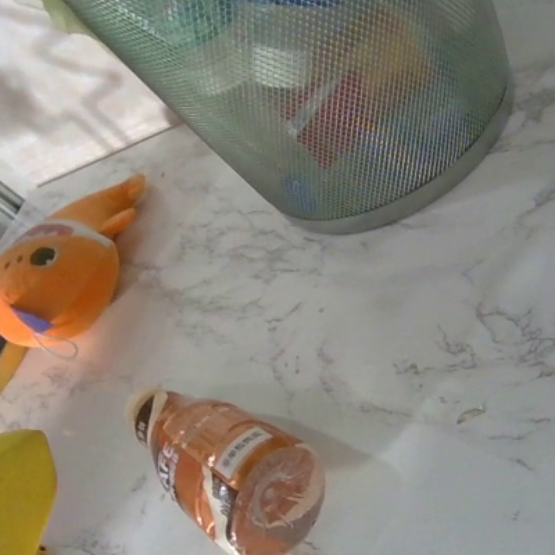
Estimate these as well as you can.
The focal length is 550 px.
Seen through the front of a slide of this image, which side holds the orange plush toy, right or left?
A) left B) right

A

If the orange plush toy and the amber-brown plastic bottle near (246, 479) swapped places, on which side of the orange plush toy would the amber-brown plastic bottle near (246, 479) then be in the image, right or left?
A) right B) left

B

